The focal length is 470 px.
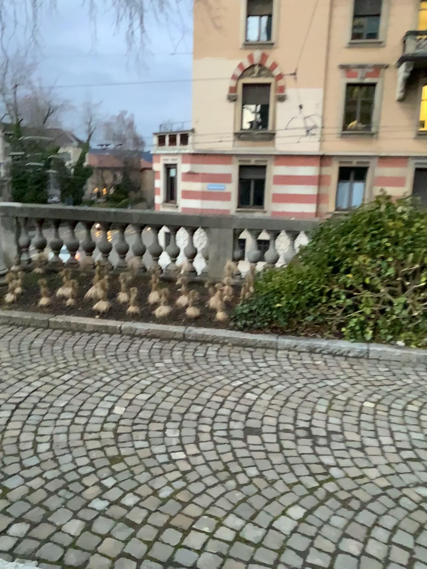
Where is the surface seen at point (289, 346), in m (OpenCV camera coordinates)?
(0.75, 0.67, 4.62)

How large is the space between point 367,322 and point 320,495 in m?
2.54

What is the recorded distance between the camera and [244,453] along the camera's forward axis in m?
2.81

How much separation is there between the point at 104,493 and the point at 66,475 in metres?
0.26

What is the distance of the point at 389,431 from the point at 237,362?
147 centimetres

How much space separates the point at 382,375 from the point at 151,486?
238 centimetres

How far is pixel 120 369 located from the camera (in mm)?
3973

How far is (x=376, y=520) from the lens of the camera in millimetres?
2295

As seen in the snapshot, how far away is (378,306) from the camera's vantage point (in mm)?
4664

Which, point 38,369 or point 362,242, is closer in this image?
point 38,369

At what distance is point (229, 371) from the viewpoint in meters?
4.02

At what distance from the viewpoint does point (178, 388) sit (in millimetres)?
3664

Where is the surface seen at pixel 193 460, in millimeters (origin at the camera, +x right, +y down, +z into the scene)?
(-110, 1051, 2715)

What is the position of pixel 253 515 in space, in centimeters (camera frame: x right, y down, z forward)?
(20, 115, 229)

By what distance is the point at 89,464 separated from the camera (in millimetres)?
2629

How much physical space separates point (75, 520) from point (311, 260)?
3402mm

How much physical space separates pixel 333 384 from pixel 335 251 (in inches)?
60.3

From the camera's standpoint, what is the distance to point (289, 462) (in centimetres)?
274

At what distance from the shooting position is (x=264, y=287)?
4.91m
